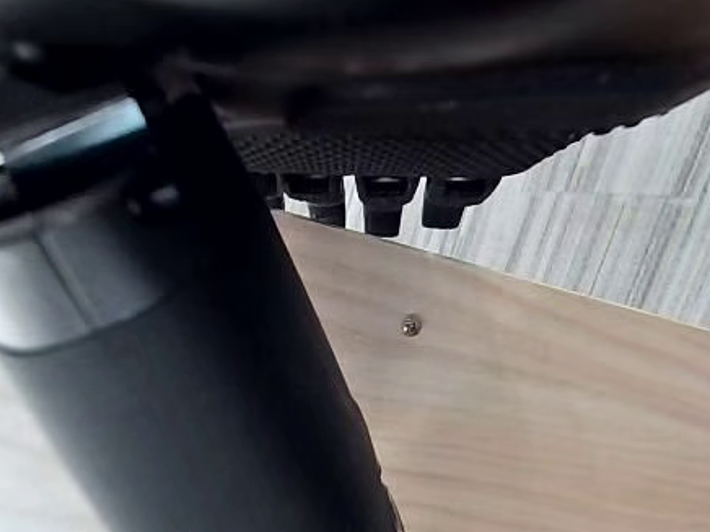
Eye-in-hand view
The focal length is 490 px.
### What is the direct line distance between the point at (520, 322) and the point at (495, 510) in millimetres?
73

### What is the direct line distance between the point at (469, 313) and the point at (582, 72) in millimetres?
132

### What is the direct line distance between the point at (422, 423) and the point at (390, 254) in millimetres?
61

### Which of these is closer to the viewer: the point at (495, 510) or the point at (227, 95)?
point at (227, 95)

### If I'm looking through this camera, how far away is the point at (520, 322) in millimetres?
184

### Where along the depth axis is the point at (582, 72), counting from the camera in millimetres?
50

